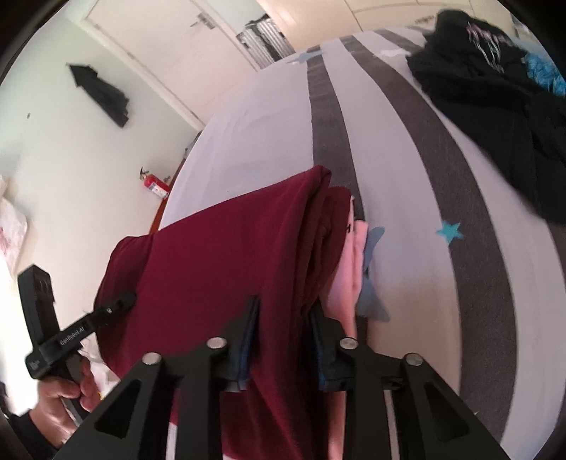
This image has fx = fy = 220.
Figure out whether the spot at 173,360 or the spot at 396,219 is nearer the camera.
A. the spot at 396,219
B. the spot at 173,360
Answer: B. the spot at 173,360
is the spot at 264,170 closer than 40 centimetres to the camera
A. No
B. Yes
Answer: B. Yes
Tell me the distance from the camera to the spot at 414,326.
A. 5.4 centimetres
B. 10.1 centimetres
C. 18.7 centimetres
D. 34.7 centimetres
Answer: B. 10.1 centimetres
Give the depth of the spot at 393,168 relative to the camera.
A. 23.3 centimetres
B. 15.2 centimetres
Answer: B. 15.2 centimetres
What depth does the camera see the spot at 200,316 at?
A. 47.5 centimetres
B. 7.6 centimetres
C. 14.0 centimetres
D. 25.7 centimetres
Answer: C. 14.0 centimetres
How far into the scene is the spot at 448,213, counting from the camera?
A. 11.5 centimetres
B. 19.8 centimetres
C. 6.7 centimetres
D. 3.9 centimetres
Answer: A. 11.5 centimetres
